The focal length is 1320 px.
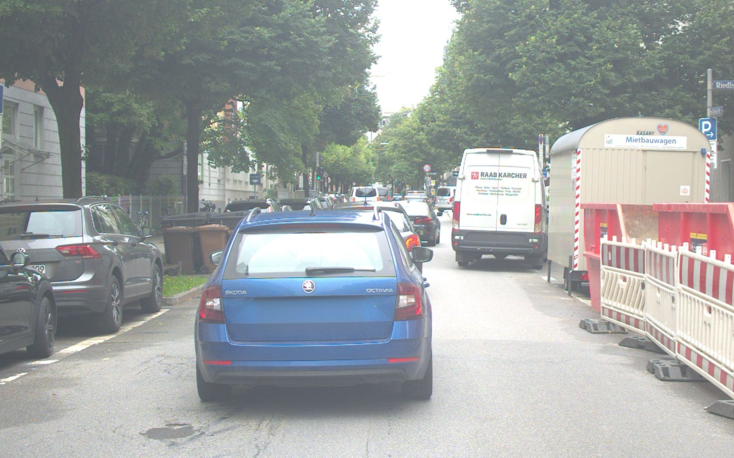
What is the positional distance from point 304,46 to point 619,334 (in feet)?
53.8

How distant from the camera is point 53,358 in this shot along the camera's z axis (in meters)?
13.2

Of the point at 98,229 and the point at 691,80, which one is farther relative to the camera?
the point at 691,80

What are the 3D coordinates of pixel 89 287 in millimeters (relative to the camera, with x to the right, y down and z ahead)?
(-3170, 665, 15078)

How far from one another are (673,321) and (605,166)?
882cm

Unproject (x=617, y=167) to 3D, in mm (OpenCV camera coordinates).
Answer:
(3993, -974, 21018)

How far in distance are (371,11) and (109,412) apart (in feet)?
75.3

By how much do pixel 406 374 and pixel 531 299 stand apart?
38.6ft

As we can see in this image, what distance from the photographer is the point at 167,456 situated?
801 centimetres

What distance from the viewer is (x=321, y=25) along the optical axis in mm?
30346

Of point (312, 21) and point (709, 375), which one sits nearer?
point (709, 375)

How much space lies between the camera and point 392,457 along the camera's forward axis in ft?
25.7

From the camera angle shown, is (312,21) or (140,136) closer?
(312,21)

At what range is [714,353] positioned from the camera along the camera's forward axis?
396 inches

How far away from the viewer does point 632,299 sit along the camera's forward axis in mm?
15046

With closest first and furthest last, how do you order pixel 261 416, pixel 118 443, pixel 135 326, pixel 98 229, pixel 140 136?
pixel 118 443
pixel 261 416
pixel 98 229
pixel 135 326
pixel 140 136

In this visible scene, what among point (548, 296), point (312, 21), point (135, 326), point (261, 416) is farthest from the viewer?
point (312, 21)

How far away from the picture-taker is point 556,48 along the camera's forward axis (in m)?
32.8

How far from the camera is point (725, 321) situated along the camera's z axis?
1007cm

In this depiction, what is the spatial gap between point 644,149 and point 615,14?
13932 mm

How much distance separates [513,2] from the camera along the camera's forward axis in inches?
1346

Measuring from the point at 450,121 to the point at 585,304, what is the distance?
166 ft

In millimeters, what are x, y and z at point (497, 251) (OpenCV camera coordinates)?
(3021, 507, 30496)
